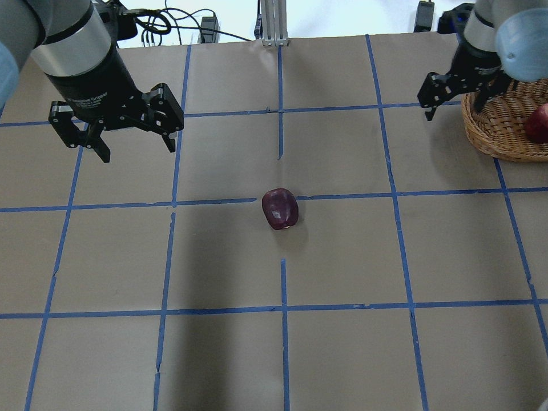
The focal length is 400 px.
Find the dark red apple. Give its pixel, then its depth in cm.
(279, 206), 80.2 cm
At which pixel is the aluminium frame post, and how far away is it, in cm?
(274, 22), 99.5 cm
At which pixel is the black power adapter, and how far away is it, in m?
(423, 21), 1.153 m
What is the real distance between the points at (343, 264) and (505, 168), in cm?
43.0
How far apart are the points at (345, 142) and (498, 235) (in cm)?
38.1
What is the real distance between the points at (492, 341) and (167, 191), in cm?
72.8
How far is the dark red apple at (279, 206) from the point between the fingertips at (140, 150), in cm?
32.7
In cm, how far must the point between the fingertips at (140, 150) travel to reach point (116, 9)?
17.9
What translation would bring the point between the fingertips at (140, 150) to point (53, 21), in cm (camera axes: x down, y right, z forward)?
-7.9, -0.1, -21.7
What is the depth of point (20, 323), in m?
0.802
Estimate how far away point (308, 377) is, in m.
0.729
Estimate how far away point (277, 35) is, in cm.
103.3
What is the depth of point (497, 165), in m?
0.891
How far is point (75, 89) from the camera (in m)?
0.399
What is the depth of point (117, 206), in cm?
89.8
